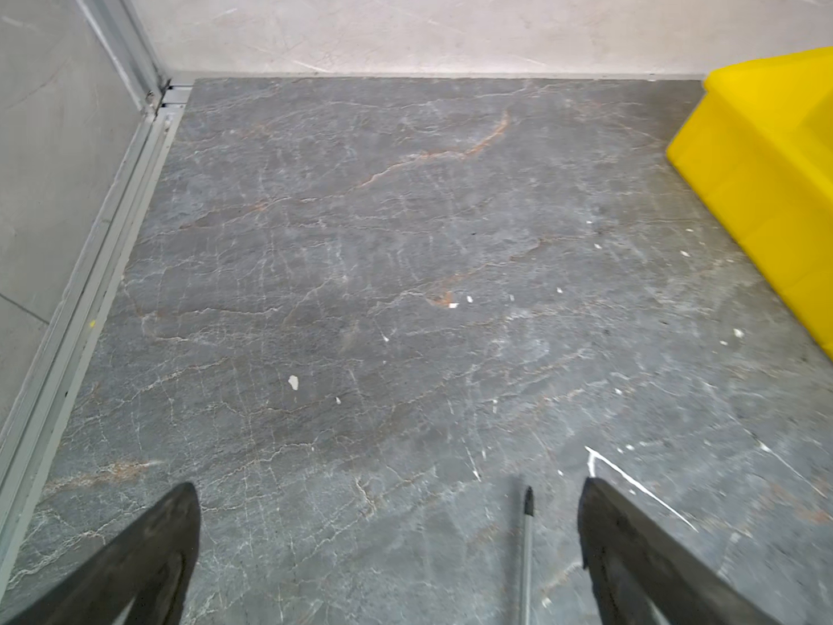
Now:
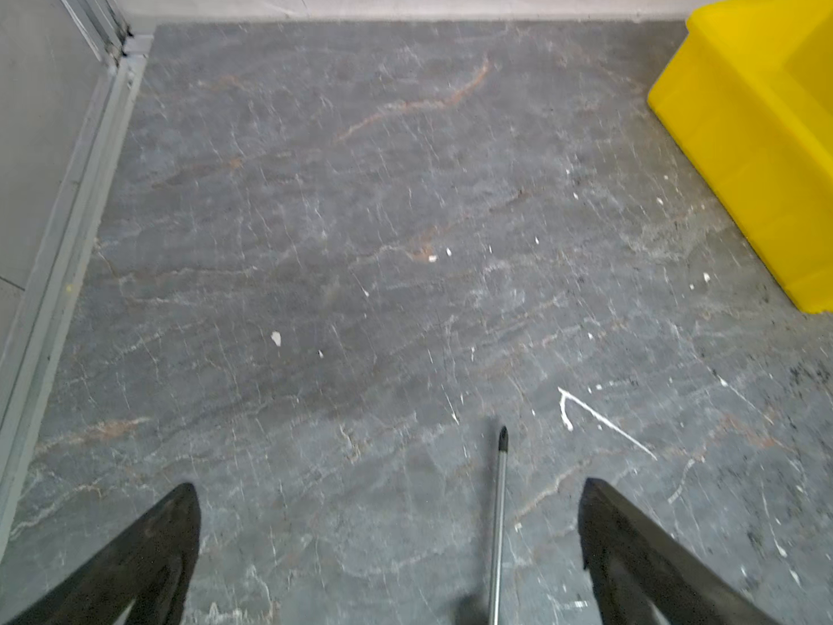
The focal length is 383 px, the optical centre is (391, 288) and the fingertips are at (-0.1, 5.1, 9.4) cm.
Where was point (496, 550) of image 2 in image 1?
out of view
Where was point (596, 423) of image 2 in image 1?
[628, 487]
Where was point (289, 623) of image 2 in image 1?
out of view
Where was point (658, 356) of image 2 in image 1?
[692, 416]
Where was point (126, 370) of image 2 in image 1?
[142, 409]
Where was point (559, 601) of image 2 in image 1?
out of view
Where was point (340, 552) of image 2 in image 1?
[352, 622]
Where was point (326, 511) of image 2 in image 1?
[339, 573]
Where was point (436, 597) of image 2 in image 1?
out of view
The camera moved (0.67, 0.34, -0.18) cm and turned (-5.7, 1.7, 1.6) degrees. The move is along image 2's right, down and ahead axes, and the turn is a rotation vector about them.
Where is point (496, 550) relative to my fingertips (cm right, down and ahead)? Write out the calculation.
In image 1: out of view, so can't triangulate
Depth by eye ≈ 22.4 cm
Right of the camera ≈ 6.2 cm
Down from the camera ≈ 14.4 cm
From the fingertips = (right, down, depth) - fingertips = (6.2, 14.4, 22.4) - (-0.1, 5.1, 9.4) = (6.3, 9.3, 13.0) cm
Between the fingers? no
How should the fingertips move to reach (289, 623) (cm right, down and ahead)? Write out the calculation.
In image 1: out of view, so can't triangulate
Depth by eye ≈ 21.0 cm
Right of the camera ≈ -5.6 cm
Down from the camera ≈ 17.2 cm
From the fingertips = (right, down, depth) - fingertips = (-5.6, 17.2, 21.0) - (-0.1, 5.1, 9.4) = (-5.5, 12.1, 11.6) cm
Between the fingers? no
